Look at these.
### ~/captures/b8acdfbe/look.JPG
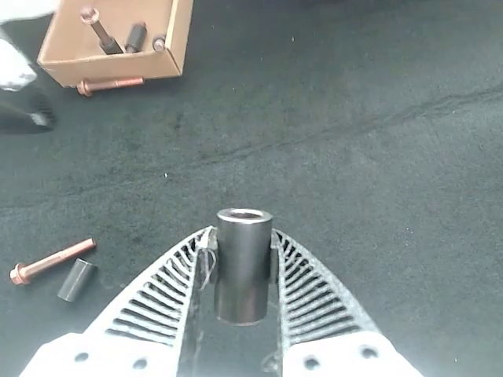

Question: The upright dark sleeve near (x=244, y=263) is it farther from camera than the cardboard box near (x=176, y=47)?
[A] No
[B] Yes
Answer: A

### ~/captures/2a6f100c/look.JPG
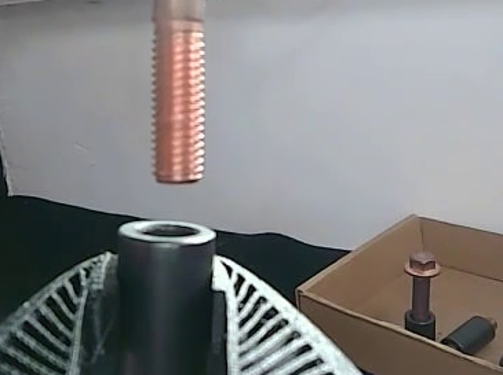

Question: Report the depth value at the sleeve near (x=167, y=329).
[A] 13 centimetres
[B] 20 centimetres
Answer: A

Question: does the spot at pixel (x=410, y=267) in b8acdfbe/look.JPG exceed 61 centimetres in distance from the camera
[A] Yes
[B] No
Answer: B

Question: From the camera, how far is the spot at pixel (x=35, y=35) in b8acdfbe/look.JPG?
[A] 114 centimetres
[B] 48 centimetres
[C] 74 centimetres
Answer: B

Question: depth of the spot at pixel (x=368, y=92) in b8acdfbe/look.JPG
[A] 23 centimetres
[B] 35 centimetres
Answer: B

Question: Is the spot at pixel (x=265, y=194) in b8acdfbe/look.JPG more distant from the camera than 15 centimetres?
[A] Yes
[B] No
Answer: A

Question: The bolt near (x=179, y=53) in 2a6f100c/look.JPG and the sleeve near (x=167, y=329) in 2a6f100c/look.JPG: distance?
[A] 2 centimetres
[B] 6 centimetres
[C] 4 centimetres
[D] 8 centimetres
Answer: B

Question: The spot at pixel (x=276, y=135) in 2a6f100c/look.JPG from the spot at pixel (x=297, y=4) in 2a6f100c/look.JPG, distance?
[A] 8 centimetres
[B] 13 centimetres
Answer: B

